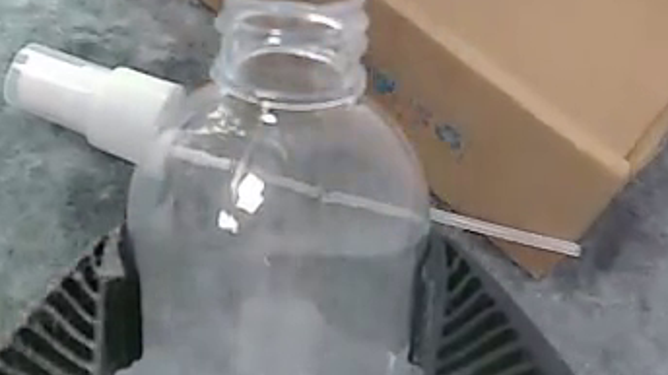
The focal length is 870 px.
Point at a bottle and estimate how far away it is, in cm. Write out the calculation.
Location: (280, 201)
Edges: (136, 253), (416, 264)
Apparent size = sqrt((416 - 136)**2 + (264 - 253)**2) = 280 px
Real size ~ 3.9 cm
Depth = focal length * real size / apparent size = 870 * 3.9 / 280 = 12.1 cm
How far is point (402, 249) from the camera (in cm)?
12.1
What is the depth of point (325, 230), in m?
0.117
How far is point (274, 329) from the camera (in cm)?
12.0
